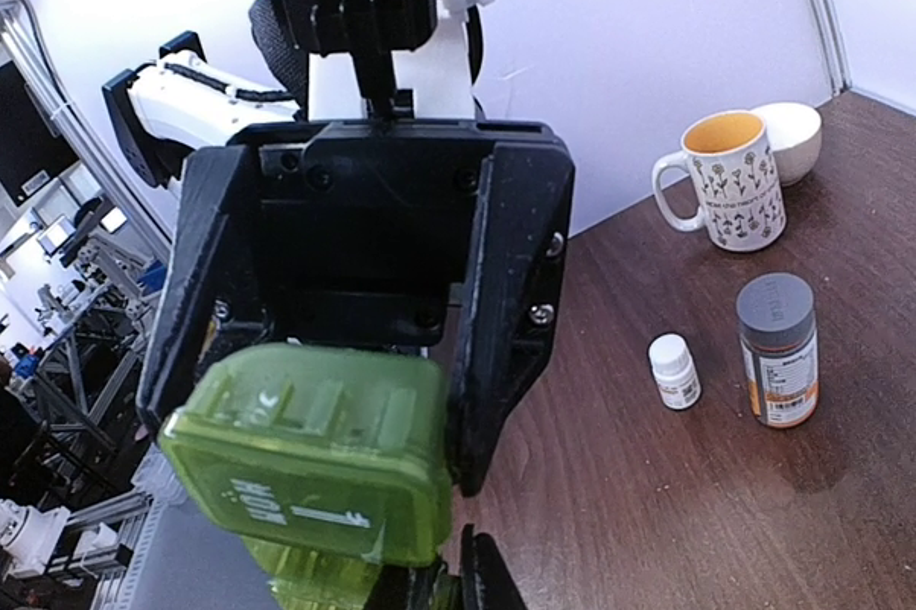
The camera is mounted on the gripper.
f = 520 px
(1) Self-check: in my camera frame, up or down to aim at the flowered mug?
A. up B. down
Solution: A.
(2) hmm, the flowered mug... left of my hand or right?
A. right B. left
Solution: A.
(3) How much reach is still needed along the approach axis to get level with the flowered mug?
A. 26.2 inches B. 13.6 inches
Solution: B.
